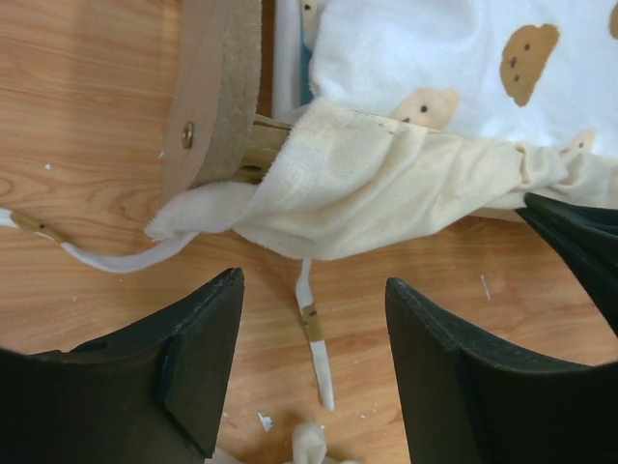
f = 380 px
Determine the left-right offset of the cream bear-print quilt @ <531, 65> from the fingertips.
right: 4.3 inches
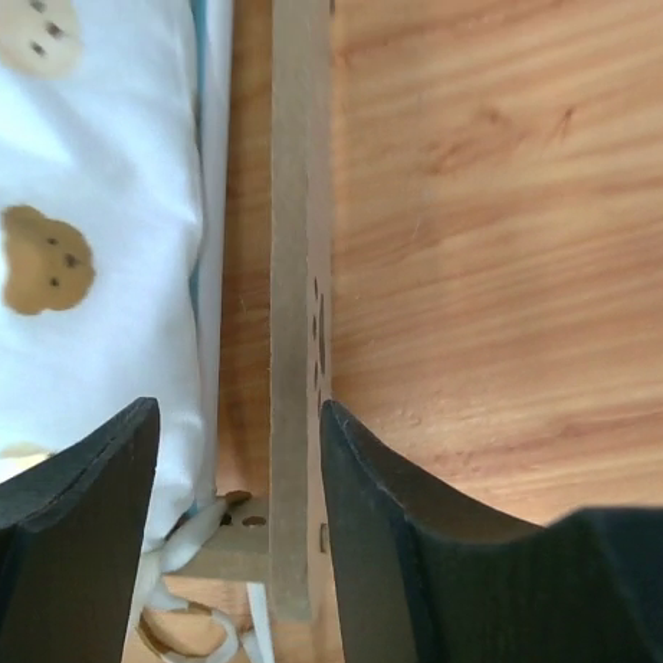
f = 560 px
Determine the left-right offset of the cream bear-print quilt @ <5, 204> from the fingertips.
left: 3.1 inches
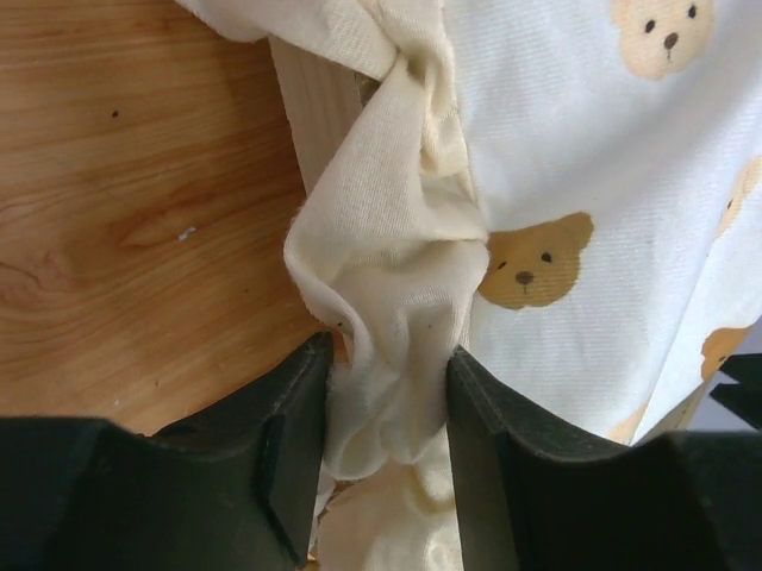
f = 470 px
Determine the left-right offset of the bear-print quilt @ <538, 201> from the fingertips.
right: 1.8 inches
